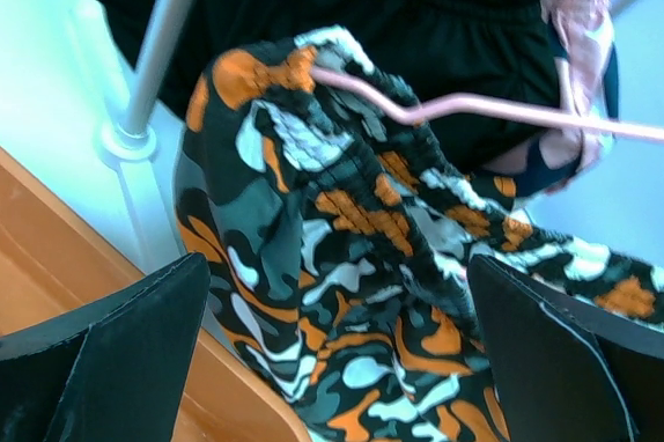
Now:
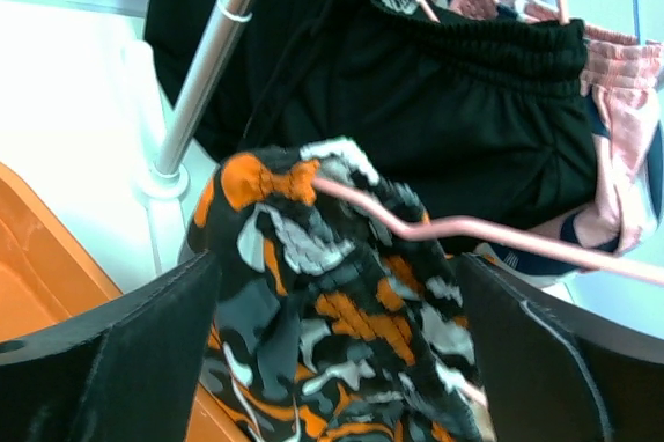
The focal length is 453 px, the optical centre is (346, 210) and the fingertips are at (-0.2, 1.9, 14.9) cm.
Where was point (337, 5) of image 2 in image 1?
out of view
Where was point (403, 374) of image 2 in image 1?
[402, 265]
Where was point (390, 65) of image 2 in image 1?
[355, 4]
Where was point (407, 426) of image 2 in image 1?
[407, 316]
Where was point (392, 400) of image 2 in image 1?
[391, 297]
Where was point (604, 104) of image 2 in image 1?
[563, 28]
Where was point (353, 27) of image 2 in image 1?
out of view
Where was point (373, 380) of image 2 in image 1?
[373, 276]
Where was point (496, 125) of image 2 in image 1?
[464, 56]
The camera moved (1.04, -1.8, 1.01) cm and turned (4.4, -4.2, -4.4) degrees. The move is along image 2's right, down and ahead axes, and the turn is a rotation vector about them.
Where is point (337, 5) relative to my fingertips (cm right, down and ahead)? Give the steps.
Match in image 1: out of view, so can't triangulate
Estimated depth ~ 32.7 cm
Right of the camera = (x - centre x) * depth / focal length = (337 - 346) * 32.7 / 453 = -0.6 cm
Down from the camera = (y - centre y) * depth / focal length = (5 - 210) * 32.7 / 453 = -14.8 cm
From the fingertips = (right, down, depth) - fingertips = (-0.6, -14.8, 32.7) - (-0.2, 1.9, 14.9) = (-0.4, -16.7, 17.8) cm
Between the fingers? no
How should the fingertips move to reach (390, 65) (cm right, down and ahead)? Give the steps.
Match in image 1: (355, 4)
Lens distortion: small
Corrected for the turn = (355, 4) rotated by (-4.4, 4.2, 4.4) degrees = (402, 46)
Shift in y = 46 - 65 = -19 px
Pixels from centre = 46 - 210 = -164 px
Depth = (focal length * move down - pixels from centre * move ahead) / shift = (453 * (-1.8) - (-164) * 1.01) / (-19) = (-815.4 - (-165.64)) / (-19) = -649.76 / (-19) = 34.2 cm
Right of the camera = (x - centre x) * depth / focal length = (390 - 346) * 34.2 / 453 = 3.3 cm
Down from the camera = (y - centre y) * depth / focal length = (65 - 210) * 34.2 / 453 = -10.9 cm
From the fingertips = (right, down, depth) - fingertips = (3.3, -10.9, 34.2) - (-0.2, 1.9, 14.9) = (3.5, -12.8, 19.3) cm
Between the fingers? no
